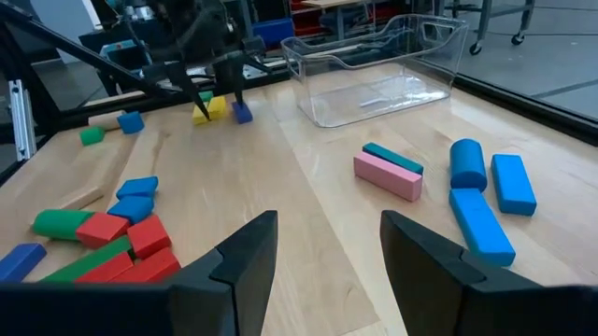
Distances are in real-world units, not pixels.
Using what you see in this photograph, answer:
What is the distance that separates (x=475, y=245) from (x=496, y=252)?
14 mm

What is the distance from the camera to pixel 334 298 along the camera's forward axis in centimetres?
21.9

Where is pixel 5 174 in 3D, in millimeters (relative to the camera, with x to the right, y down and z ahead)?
(-462, 8, 467)

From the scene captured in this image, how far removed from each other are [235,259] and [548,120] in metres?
0.442

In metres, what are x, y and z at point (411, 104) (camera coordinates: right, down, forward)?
(0.170, -0.101, 0.471)

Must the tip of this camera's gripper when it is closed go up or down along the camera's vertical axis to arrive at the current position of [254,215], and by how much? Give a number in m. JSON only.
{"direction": "down", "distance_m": 0.028}

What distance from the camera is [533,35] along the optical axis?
3602 mm

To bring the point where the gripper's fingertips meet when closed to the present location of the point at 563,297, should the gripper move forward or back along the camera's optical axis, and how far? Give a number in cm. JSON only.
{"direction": "back", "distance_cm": 6.9}

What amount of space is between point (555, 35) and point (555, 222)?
4.545 m

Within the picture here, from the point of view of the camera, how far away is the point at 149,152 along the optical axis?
0.463m

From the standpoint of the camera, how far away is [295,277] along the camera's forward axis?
0.783 feet

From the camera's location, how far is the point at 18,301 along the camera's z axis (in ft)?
0.117

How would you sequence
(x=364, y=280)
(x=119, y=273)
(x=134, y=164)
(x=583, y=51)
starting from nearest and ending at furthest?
(x=364, y=280) → (x=119, y=273) → (x=134, y=164) → (x=583, y=51)

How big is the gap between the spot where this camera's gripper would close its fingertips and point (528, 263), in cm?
19.7

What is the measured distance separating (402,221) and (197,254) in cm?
22.8

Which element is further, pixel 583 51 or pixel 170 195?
pixel 583 51

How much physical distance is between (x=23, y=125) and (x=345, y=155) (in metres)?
0.556

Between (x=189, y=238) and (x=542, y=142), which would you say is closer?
(x=189, y=238)

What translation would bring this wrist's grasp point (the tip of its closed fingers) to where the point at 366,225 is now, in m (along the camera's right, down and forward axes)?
(0.048, 0.032, 0.165)

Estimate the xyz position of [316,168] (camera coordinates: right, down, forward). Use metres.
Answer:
(0.017, -0.001, 0.363)

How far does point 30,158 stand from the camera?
0.509 metres

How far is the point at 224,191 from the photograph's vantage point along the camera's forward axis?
1.146ft

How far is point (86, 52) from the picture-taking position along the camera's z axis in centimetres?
55.7

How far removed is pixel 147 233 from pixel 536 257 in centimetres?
32.2

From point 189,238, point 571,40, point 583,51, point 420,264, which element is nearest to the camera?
point 420,264

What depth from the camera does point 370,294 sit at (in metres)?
0.217

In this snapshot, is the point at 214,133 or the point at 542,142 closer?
the point at 542,142
